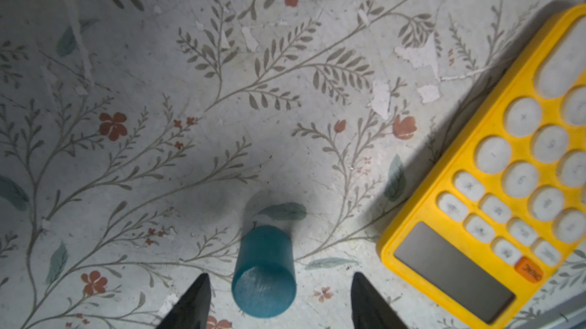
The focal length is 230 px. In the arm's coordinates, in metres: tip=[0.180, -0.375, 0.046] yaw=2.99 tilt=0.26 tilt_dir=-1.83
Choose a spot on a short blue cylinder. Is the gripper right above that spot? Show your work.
Short blue cylinder: at (265, 273)
Going straight down, the gripper lands at: (277, 277)
Gap right in the picture ≈ -0.005 m
Gap up in the picture ≈ 0.002 m
Picture right, in the arm's axes = (cos(yaw), sin(yaw)) = (cos(2.99), sin(2.99)) = (-0.989, 0.151)
Picture up, in the arm's axes = (-sin(yaw), cos(yaw)) = (-0.151, -0.989)
Move = gap right × picture right + gap up × picture up = -0.005 × (-0.989, 0.151) + 0.002 × (-0.151, -0.989) = (0.005, -0.003) m
New position = tip + move = (0.180, -0.375) + (0.005, -0.003) = (0.185, -0.378) m
Distance to move = √(0.005² + (-0.003)²) = 0.006 m
Lined up (within 0.02 m)? 0.006 < 0.02, so yes
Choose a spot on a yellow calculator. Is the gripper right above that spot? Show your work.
Yellow calculator: at (506, 204)
Going straight down, the gripper lands at: (277, 277)
Gap right in the picture ≈ 0.111 m
Gap up in the picture ≈ 0.025 m
Picture right, in the arm's axes = (cos(yaw), sin(yaw)) = (cos(2.99), sin(2.99)) = (-0.989, 0.151)
Picture up, in the arm's axes = (-sin(yaw), cos(yaw)) = (-0.151, -0.989)
Move = gap right × picture right + gap up × picture up = 0.111 × (-0.989, 0.151) + 0.025 × (-0.151, -0.989) = (-0.114, -0.008) m
New position = tip + move = (0.180, -0.375) + (-0.114, -0.008) = (0.066, -0.383) m
Distance to move = √((-0.114)² + (-0.008)²) = 0.114 m
Lined up (within 0.02 m)? 0.114 ≥ 0.02, so no
